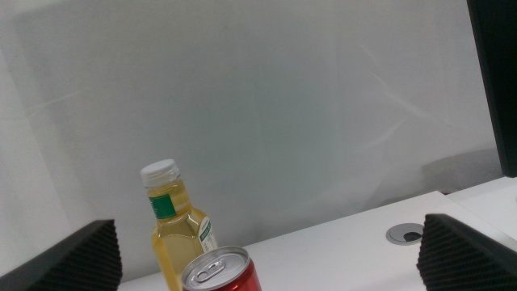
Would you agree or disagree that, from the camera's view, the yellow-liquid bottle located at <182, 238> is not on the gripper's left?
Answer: disagree
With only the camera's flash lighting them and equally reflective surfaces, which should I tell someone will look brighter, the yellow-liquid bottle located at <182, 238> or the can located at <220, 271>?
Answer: the can
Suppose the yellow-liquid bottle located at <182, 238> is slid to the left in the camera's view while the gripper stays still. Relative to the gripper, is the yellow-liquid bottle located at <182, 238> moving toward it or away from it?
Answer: away from it
